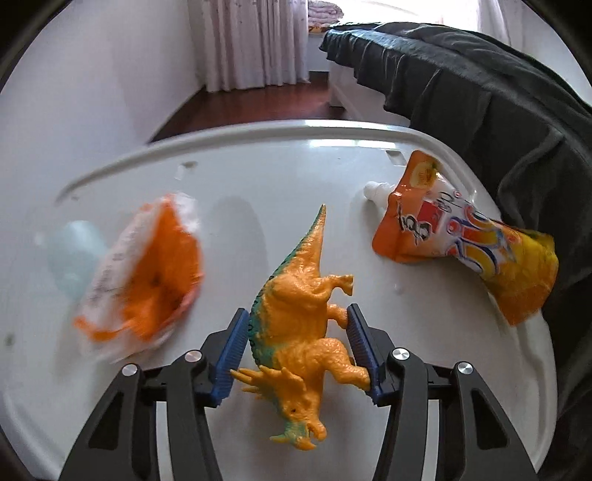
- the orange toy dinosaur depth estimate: 94 mm.
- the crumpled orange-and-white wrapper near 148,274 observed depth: 112 mm.
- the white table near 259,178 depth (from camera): 198 mm.
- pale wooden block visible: N.
